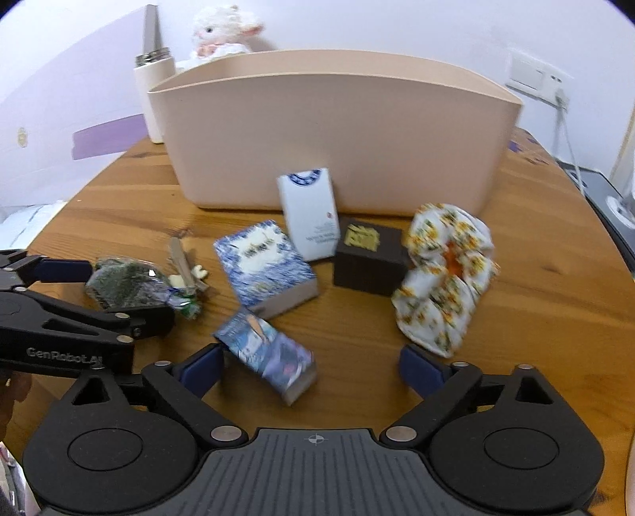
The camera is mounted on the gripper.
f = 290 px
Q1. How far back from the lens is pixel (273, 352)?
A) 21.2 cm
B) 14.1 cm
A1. B

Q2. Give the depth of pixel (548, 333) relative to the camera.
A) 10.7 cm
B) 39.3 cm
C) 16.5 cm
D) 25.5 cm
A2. C

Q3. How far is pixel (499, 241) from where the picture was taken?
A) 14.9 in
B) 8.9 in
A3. B

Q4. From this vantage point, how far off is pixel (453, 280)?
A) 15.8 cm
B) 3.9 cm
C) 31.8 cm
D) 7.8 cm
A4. A

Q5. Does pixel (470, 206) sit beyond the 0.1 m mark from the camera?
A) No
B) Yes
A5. B

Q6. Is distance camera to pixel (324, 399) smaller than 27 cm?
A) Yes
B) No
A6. A

